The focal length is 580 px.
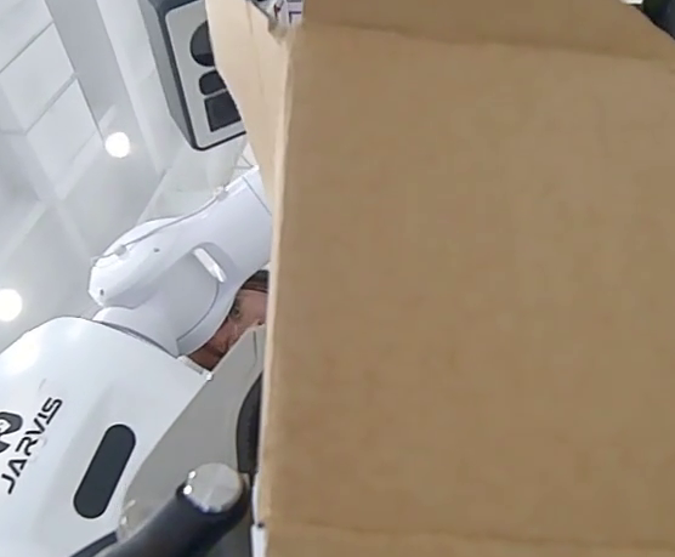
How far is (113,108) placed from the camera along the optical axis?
5480mm

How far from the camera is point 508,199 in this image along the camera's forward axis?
0.08 metres

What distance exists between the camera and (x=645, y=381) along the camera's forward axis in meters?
0.07

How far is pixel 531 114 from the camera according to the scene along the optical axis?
92 millimetres

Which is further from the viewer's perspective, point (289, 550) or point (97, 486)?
point (97, 486)

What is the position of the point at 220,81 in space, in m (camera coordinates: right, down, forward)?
(-0.046, -0.076, 0.221)

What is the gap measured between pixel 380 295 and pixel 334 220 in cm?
1.3

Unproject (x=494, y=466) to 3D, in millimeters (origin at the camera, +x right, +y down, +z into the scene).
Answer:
(17, 20, 63)

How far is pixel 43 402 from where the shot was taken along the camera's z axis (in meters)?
0.40

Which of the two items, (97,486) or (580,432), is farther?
(97,486)

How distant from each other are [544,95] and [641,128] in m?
0.02

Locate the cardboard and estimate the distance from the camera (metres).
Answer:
[576,438], 0.065 metres

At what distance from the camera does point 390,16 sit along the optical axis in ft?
0.32

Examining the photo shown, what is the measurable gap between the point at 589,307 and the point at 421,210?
0.03 m

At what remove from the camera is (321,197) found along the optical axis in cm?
8.1

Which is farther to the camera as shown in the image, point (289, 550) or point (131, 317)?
point (131, 317)

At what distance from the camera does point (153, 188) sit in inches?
233.79
